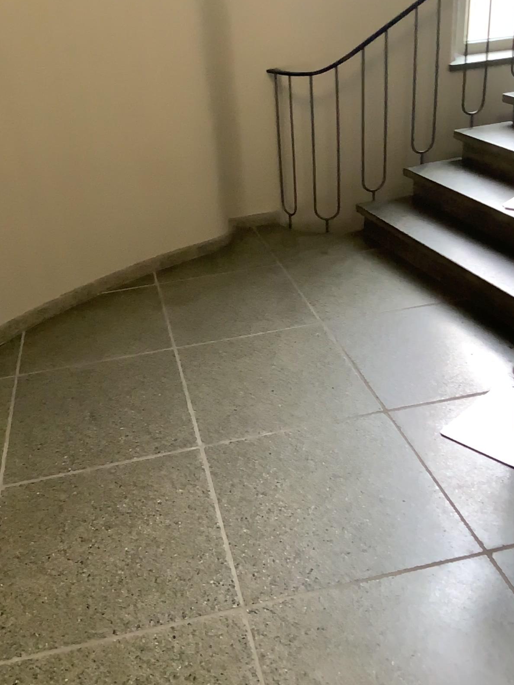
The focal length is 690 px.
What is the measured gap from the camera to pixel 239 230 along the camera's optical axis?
423cm

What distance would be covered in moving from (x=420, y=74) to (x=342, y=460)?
9.37 feet

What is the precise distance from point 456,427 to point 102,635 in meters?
1.32

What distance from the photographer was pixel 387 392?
2604 mm

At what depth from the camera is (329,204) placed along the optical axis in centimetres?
434

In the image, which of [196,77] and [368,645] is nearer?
[368,645]

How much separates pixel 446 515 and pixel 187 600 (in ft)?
2.55

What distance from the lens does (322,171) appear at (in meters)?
4.26

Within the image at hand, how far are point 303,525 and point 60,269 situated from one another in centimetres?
197

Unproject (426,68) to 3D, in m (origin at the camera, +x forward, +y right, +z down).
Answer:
(4.18, 1.04, -1.67)

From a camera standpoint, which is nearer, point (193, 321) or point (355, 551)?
point (355, 551)

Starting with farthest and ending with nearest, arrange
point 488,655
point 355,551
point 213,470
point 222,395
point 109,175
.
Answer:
point 109,175 > point 222,395 > point 213,470 > point 355,551 > point 488,655

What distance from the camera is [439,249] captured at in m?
3.34

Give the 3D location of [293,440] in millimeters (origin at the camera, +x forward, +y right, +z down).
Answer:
(2390, 127, 339)

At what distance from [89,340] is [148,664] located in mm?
1734

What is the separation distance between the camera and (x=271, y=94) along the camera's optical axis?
3.97 metres

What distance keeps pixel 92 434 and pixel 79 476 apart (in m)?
0.23

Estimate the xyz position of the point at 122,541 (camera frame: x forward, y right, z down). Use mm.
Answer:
(2022, -395, 582)

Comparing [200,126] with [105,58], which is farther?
[200,126]

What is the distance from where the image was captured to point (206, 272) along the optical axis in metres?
3.73

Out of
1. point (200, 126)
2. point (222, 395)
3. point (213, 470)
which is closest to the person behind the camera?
point (213, 470)

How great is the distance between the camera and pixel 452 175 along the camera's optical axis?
3858 millimetres

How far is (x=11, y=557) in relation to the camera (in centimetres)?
199
